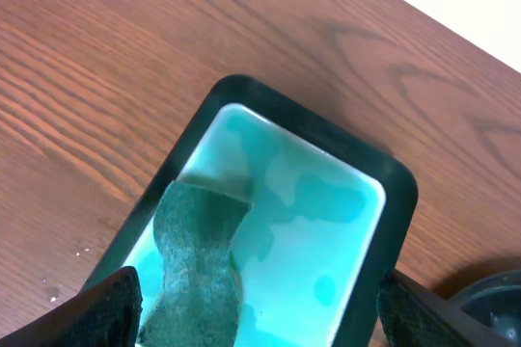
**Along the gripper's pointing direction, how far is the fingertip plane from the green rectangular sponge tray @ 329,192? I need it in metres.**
Approx. 0.171 m

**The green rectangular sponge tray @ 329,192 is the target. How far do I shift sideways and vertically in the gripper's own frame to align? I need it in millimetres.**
Right: 61 mm, down: 64 mm

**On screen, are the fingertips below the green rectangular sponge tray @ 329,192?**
Yes

